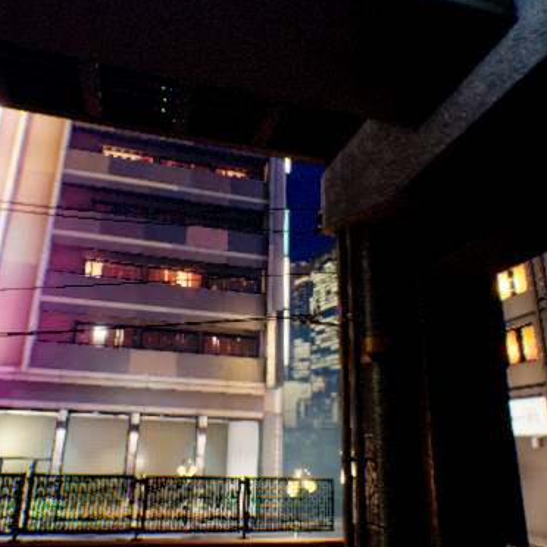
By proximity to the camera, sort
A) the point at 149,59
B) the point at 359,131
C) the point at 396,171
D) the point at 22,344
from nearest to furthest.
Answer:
the point at 149,59 → the point at 396,171 → the point at 359,131 → the point at 22,344

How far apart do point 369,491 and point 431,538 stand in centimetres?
127

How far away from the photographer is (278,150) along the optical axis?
10.9 metres

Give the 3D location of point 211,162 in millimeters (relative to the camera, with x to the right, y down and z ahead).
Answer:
(-3525, -6016, 26125)

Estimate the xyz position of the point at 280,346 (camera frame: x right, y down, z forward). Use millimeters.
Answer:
(225, 3222, 20318)

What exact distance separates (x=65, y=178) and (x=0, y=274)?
533 centimetres

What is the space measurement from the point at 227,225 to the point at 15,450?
1648 cm

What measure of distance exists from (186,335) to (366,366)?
14652mm

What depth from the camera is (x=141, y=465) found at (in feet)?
83.8

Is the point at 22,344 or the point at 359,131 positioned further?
the point at 22,344

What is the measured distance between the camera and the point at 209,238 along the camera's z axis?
23040 millimetres

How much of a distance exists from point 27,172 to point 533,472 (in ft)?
83.7

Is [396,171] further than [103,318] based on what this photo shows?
No

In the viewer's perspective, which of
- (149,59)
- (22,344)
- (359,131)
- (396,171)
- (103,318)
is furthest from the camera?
(103,318)

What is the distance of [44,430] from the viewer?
973 inches

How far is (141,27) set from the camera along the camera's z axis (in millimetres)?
5957

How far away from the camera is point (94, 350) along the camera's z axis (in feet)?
64.7

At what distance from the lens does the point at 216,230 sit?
76.5ft

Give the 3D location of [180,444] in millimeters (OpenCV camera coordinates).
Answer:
(-5476, 9980, 26501)

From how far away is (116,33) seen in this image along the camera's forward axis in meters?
6.03

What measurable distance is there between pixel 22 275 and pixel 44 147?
6.50 meters

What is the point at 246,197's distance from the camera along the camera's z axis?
24430mm

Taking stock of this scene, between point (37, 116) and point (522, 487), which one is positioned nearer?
point (522, 487)
